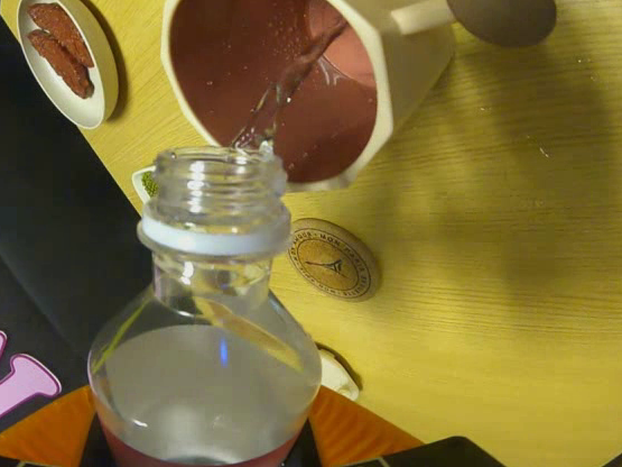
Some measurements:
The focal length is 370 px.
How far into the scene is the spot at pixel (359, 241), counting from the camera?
27 cm
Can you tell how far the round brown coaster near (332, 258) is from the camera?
30 cm
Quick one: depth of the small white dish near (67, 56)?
28 cm
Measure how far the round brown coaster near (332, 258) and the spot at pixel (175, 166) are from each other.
24 cm
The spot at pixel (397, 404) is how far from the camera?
44 cm
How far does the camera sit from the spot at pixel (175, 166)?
7 cm
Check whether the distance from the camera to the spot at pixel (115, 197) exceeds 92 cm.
No
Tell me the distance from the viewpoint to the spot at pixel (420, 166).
20 cm
